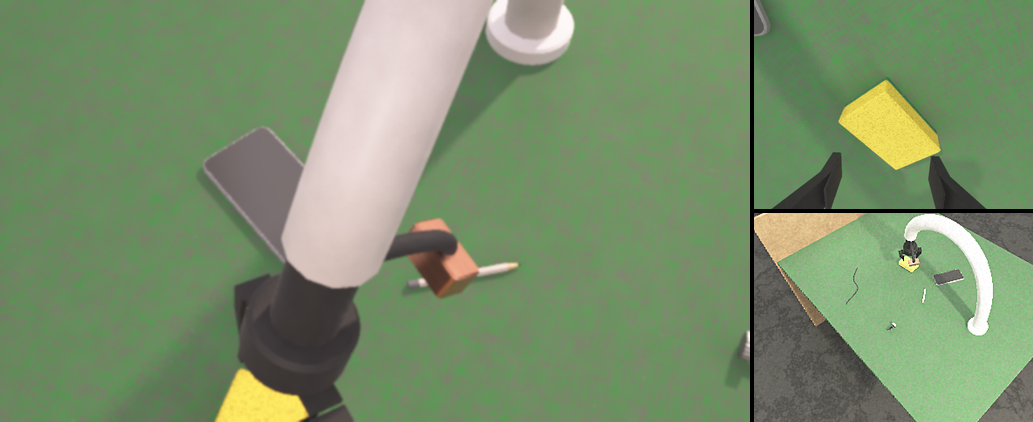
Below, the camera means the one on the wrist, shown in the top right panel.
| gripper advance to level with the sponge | 5 centimetres |
